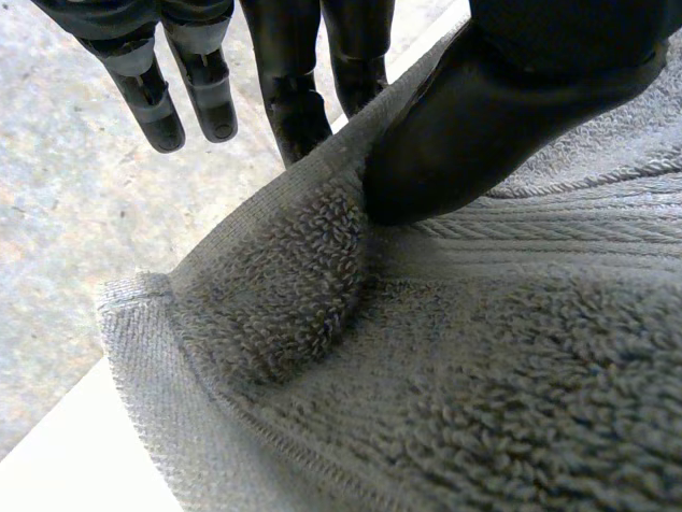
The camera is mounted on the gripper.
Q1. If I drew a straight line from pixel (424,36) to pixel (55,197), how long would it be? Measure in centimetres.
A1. 61.6 centimetres

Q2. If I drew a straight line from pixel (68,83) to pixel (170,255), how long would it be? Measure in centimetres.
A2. 21.6 centimetres

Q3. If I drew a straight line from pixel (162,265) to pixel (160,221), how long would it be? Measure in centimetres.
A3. 5.4 centimetres

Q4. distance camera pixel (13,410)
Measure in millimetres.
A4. 439 millimetres

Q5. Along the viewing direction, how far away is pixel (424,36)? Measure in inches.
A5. 28.6 inches

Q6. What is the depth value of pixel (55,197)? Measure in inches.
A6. 17.9 inches

